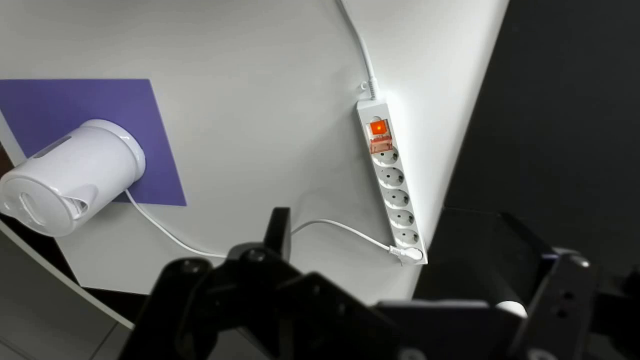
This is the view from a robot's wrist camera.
**Which is the more faraway one, the power strip @ (395,186) or the spot at (378,277)?**
spot at (378,277)

**Does the spot at (513,188) appear closer to the camera than the spot at (359,317) in this picture? Write 1 for yes and 0 for no.**
0

**Along the viewing direction, how far away is the spot at (210,58)? Measure in cm.**
57.3

